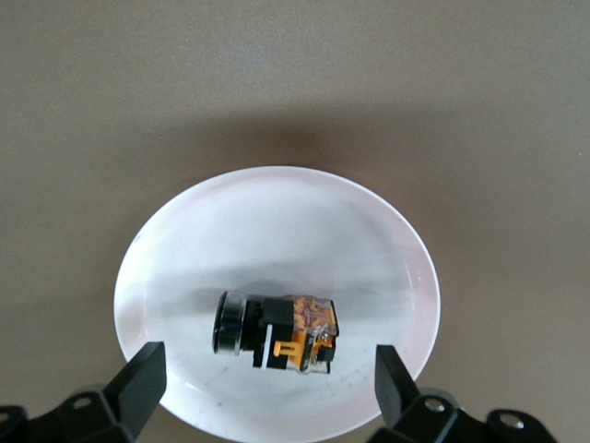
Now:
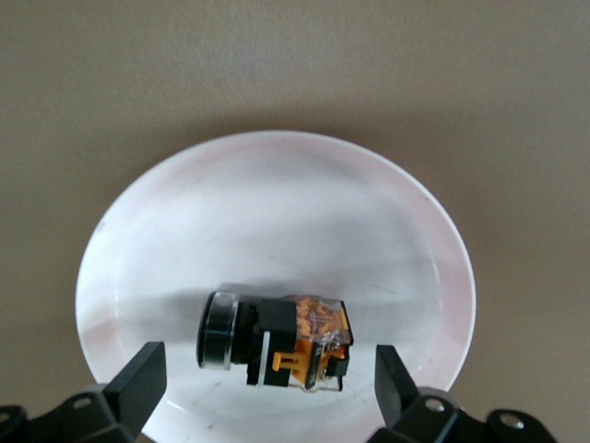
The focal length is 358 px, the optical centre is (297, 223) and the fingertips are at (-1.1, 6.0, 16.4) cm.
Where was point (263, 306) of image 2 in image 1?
[266, 304]
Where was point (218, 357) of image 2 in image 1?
[230, 345]
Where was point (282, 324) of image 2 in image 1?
[281, 319]
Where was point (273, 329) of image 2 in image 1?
[274, 323]
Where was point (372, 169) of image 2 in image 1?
[356, 195]
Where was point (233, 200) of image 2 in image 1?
[243, 217]
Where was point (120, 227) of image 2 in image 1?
[151, 238]
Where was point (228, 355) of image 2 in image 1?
[238, 343]
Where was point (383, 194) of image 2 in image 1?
[364, 214]
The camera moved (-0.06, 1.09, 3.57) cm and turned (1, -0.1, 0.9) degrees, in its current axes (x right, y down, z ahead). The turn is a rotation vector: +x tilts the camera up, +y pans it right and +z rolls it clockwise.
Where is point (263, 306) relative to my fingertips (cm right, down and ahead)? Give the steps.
Same point in image 1: (266, 304)
Lens distortion: small
With the camera's turn undone = (266, 304) rotated by (-1, 0.1, -0.9) degrees = (268, 311)
Parallax in x = 268 − 263 = 5 px, too small to triangulate
Depth ≈ 16.5 cm
Right of the camera = (x − centre x) × depth ÷ focal length = (263 − 297) × 16.5 ÷ 358 = -1.6 cm
Down from the camera = (y − centre y) × depth ÷ focal length = (306 − 223) × 16.5 ÷ 358 = 3.8 cm
From the fingertips = (right, down, depth) − fingertips = (-1.6, 3.8, 16.5) − (-1.1, 6.0, 16.4) = (-0.5, -2.2, 0.1) cm
Between the fingers? no
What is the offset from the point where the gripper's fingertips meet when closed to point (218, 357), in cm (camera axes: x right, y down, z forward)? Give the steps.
Same point in image 1: (230, 345)
Lens distortion: small
With the camera's turn undone = (230, 345) rotated by (-1, 0.1, -0.9) degrees = (232, 353)
Parallax in x = 232 − 218 = 14 px
Pixels from centre = 232 − 297 = -65 px
Depth = (focal length × move right − pixels from centre × move ahead) ÷ parallax = (358 × (-0.06) − (-65) × 3.57) ÷ 14 = (-21.48 − (-232.05)) ÷ 14 = 210.57 ÷ 14 = 15.0 cm
Right of the camera = (x − centre x) × depth ÷ focal length = (218 − 297) × 15.0 ÷ 358 = -3.3 cm
Down from the camera = (y − centre y) × depth ÷ focal length = (357 − 223) × 15.0 ÷ 358 = 5.6 cm
From the fingertips = (right, down, depth) − fingertips = (-3.3, 5.6, 15.0) − (-1.1, 6.0, 16.4) = (-2.2, -0.4, -1.4) cm
Between the fingers? maybe
